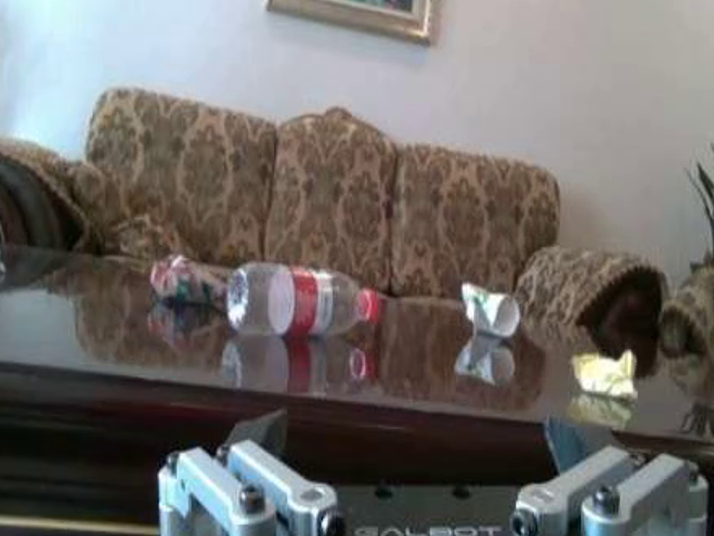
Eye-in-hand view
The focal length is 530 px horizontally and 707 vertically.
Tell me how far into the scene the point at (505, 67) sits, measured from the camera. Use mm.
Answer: around 2669 mm
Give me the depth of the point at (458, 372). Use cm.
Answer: around 60.7 cm
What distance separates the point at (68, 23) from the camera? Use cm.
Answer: around 250.8 cm
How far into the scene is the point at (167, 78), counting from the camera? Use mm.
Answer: around 2549 mm
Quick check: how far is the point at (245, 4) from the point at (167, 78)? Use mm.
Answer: around 460 mm
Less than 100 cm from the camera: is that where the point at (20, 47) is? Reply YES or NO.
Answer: NO
